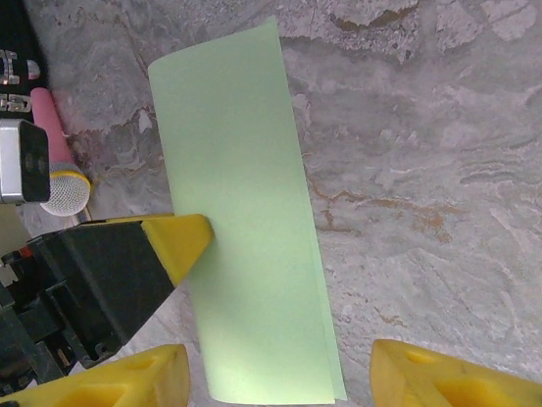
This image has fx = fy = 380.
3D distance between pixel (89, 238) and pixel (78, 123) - 0.293m
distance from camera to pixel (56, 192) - 0.378m
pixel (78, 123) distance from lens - 0.417m
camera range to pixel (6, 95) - 0.456m
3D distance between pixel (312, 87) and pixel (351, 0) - 0.039m
